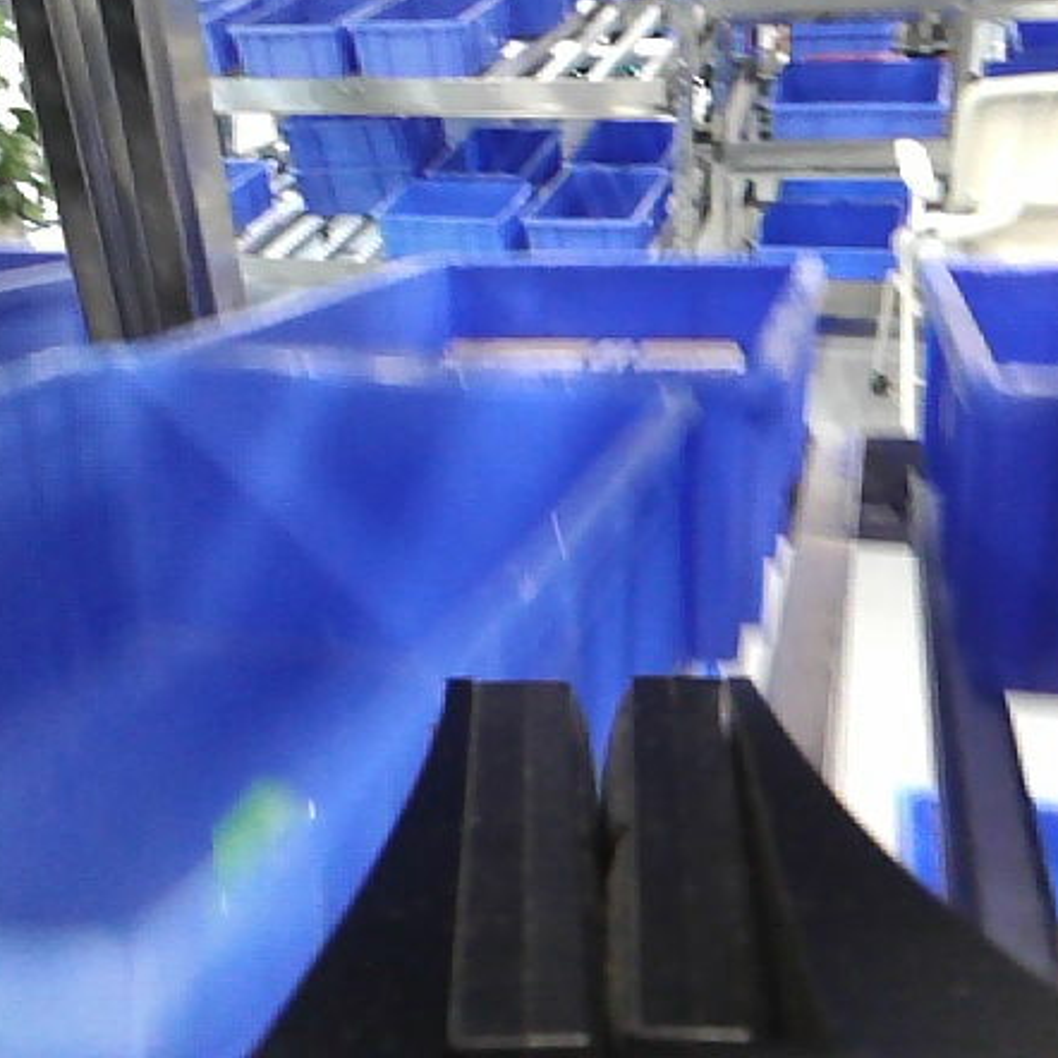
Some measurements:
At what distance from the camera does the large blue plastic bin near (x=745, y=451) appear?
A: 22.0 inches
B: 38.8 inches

A

